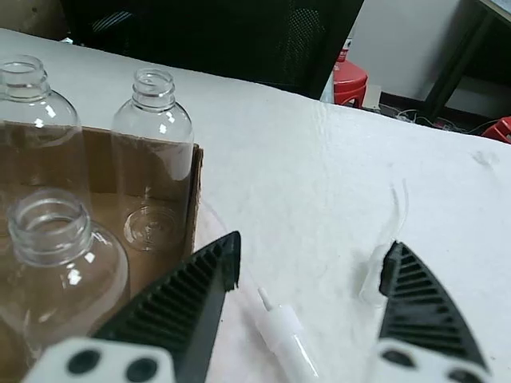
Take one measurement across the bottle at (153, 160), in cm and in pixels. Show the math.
Actual size: about 3.9 cm
Opposite edges: (113, 160), (191, 160)
Size in pixels = 191 - 113 = 78 px
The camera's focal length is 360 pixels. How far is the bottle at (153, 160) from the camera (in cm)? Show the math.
Depth = focal length * actual size / size in pixels = 360 * 3.9 / 78 = 18.0 cm
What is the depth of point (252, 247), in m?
0.250
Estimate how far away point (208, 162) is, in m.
0.307
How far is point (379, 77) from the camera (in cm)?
183.2
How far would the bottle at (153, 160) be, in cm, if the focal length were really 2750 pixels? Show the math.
Depth = focal length * actual size / size in pixels = 2750 * 3.9 / 78 = 137.5 cm
